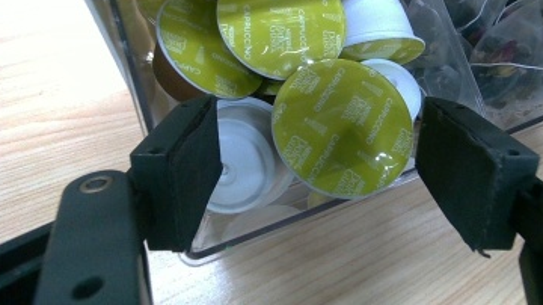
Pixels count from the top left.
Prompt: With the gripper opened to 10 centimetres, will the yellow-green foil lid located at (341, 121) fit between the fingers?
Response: yes

